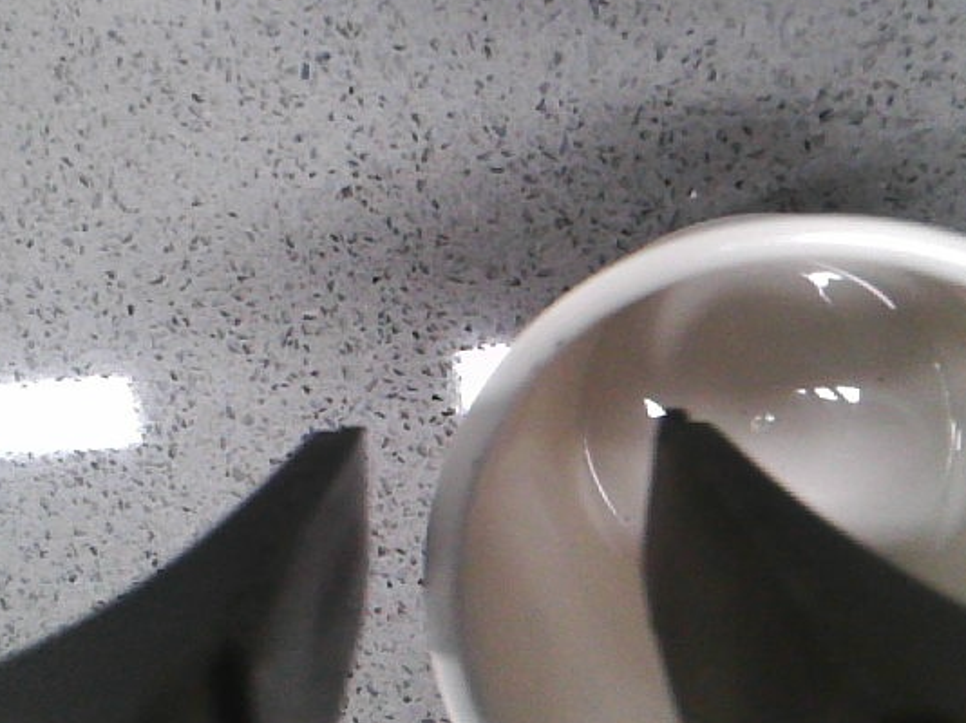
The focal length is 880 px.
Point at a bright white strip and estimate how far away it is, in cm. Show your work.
Location: (56, 416)
Edges: (28, 382), (33, 452)
Size in pixels = sqrt((33 - 28)**2 + (452 - 382)**2) = 70 px
True size ~ 1.8 cm
Depth = focal length * true size / size in pixels = 880 * 1.8 / 70 = 22.6 cm
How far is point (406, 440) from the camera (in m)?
0.206
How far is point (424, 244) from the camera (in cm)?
20.0
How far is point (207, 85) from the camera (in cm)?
20.7
